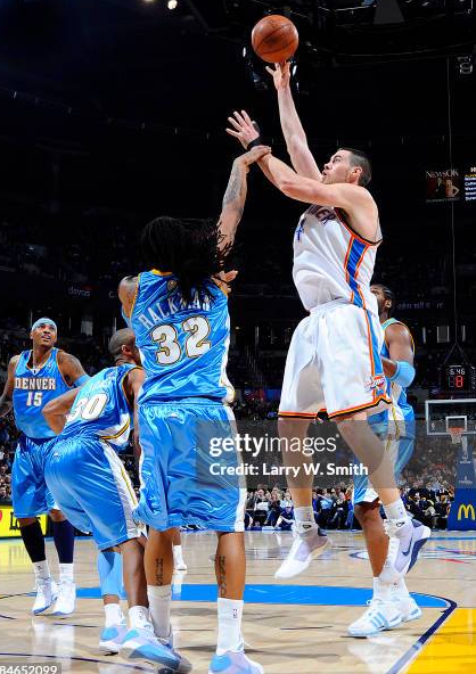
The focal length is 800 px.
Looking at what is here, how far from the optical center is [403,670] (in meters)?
3.45

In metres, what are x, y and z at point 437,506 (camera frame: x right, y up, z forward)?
(4.26, -3.61, 17.16)

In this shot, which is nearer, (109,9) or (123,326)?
(109,9)

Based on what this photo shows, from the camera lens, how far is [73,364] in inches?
254

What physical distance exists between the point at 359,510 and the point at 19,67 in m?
20.6

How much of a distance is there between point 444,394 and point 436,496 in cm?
231

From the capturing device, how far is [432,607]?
5.52m

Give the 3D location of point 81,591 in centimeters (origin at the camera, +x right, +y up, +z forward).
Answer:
(-135, -220, 694)

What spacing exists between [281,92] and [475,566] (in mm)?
6371

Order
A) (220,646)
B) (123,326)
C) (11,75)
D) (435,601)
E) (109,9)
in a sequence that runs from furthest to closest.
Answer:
(123,326)
(11,75)
(109,9)
(435,601)
(220,646)

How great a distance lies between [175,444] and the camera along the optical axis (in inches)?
133

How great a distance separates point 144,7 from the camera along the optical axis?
17770mm

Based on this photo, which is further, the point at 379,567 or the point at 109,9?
the point at 109,9

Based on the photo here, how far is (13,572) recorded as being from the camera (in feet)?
29.6

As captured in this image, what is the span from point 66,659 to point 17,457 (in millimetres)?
2562

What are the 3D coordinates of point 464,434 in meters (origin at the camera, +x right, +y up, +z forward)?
(4.84, -2.08, 17.23)

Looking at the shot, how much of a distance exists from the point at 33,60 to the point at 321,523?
1446 centimetres

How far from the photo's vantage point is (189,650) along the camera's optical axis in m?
4.08

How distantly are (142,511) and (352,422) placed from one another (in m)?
1.24

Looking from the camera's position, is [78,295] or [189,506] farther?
[78,295]

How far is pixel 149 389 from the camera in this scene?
3.56m

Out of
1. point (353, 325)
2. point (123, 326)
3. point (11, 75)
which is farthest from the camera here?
point (123, 326)

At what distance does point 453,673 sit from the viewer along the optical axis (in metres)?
3.37
